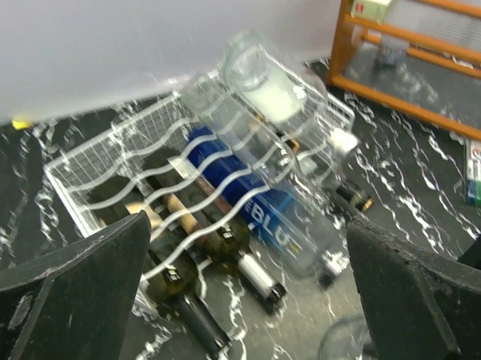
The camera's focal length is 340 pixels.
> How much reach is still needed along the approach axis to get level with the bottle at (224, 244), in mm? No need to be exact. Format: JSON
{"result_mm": 140}
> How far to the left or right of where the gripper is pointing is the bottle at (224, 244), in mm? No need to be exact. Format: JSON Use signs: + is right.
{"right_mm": -34}
